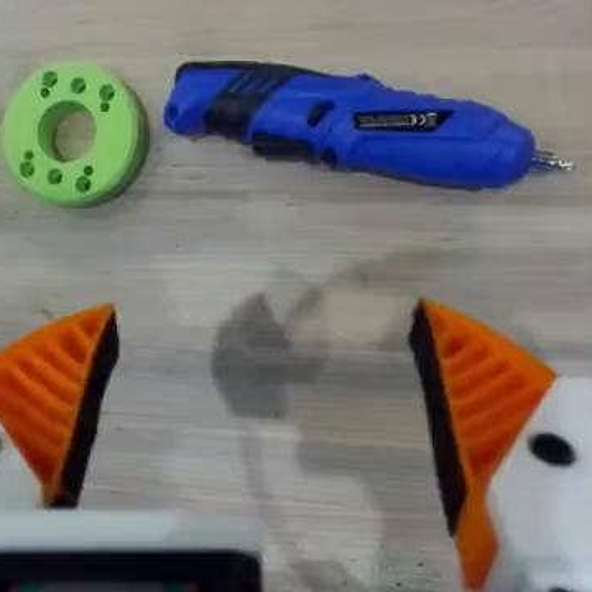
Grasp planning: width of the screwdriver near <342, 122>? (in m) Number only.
0.048
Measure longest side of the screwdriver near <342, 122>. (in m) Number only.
0.222
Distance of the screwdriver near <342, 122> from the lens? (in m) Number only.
0.318
